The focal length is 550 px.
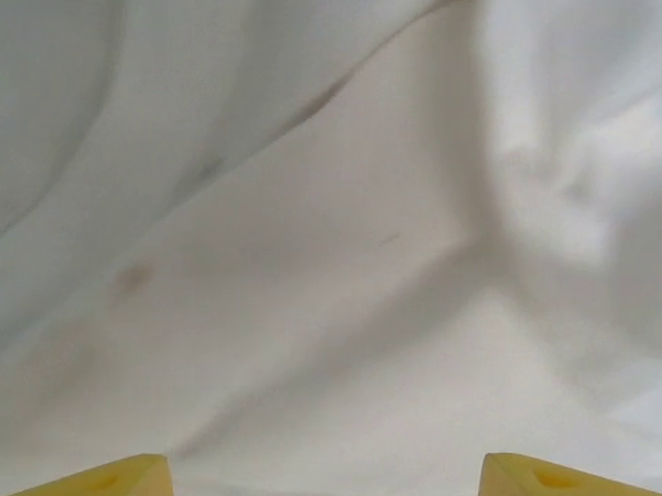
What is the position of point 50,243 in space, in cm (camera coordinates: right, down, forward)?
(-6.0, -0.1, 11.5)

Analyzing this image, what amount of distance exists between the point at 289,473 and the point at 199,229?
0.066m

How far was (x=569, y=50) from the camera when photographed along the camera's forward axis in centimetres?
16.8

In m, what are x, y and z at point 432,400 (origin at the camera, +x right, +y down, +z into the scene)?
(0.029, 0.043, 0.154)

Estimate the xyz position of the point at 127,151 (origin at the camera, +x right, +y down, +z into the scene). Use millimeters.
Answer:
(-45, -21, 121)

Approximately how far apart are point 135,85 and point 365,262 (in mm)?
70

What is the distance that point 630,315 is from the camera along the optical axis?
184 millimetres

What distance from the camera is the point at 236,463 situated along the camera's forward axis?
13.3 cm

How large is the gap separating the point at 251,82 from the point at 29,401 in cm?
8.7

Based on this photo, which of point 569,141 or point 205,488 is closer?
point 205,488

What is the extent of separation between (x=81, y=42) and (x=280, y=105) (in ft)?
0.149

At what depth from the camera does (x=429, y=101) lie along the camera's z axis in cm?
15.0

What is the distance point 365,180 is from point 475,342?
2.29 inches

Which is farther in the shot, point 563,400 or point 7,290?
point 563,400

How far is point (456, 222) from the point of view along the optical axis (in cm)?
15.5

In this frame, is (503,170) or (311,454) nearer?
(311,454)

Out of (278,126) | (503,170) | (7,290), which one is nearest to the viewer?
(7,290)

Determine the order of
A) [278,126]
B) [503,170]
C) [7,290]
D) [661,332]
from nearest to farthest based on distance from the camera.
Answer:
[7,290]
[278,126]
[503,170]
[661,332]

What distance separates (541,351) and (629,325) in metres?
0.038

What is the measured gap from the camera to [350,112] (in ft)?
0.464

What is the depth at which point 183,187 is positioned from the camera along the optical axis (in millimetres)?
126

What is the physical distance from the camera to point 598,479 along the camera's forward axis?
77 mm

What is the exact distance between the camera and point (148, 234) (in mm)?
123
